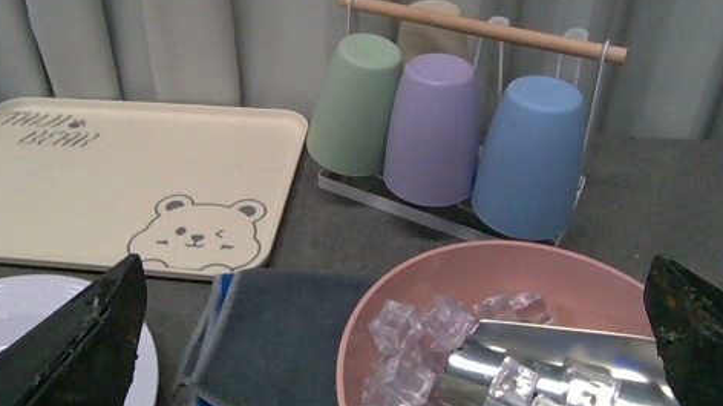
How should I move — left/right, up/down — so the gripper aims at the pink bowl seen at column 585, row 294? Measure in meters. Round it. right by 0.15 m and down by 0.20 m
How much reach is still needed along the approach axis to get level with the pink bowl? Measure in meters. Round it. ~0.20 m
